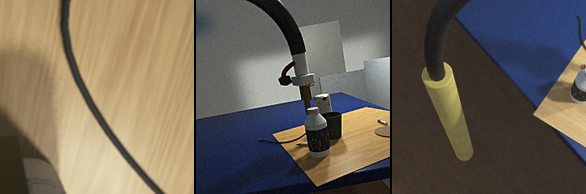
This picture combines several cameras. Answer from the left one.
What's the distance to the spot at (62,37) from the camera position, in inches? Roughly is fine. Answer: ~8in
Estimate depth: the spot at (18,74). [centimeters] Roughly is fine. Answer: ~20cm
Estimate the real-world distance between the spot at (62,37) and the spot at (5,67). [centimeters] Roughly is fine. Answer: ~4cm
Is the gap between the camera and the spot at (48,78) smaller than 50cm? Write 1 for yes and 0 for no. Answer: 1
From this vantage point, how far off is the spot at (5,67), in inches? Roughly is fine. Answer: ~8in
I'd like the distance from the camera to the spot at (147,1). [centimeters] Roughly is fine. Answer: ~22cm
